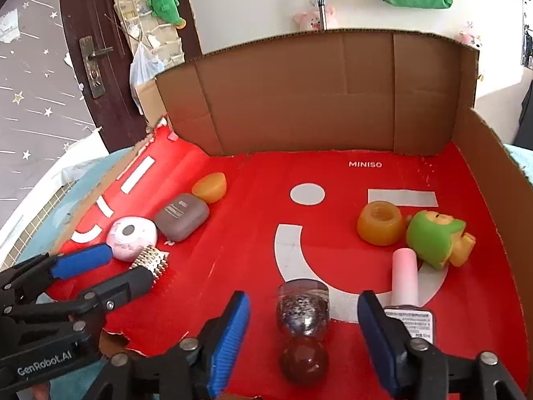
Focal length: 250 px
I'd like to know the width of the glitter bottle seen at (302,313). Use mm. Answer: 26 millimeters
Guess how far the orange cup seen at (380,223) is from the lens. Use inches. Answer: 6.9 inches
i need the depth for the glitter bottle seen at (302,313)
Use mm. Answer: 127 millimeters
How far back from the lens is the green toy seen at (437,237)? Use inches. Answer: 5.5 inches
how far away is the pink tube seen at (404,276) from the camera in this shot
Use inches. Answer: 5.6 inches
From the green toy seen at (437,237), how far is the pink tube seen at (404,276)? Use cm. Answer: 3.2 centimeters
